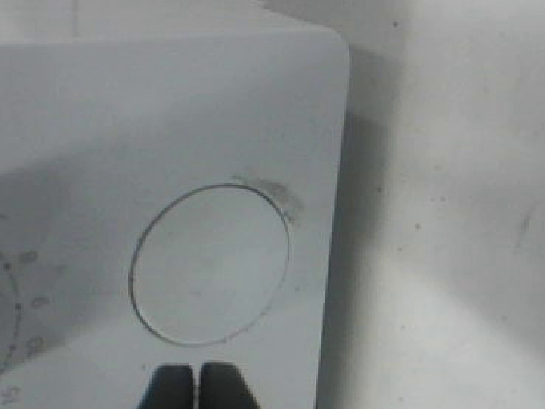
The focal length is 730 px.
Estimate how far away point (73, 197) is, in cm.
13.1
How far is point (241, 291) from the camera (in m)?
0.154
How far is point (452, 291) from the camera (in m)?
0.152
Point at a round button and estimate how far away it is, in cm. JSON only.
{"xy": [207, 266], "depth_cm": 14.8}
